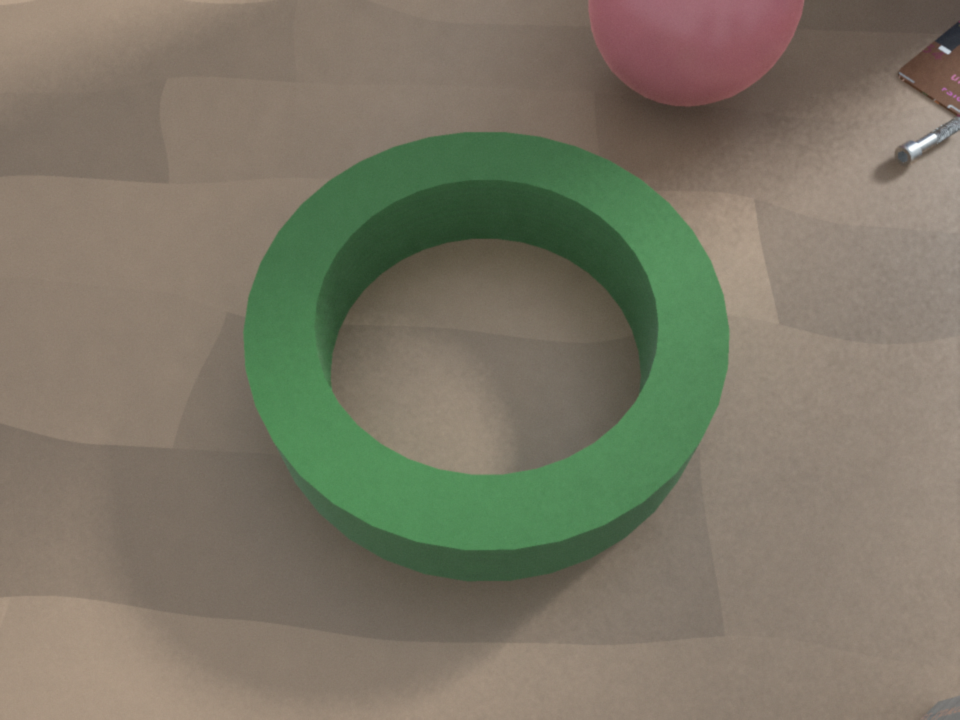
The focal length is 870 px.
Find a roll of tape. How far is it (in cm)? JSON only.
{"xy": [507, 206], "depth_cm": 21.9}
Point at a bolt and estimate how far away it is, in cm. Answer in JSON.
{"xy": [926, 142], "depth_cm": 24.1}
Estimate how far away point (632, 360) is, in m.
0.214
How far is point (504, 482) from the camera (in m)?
0.174
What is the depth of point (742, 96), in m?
0.256
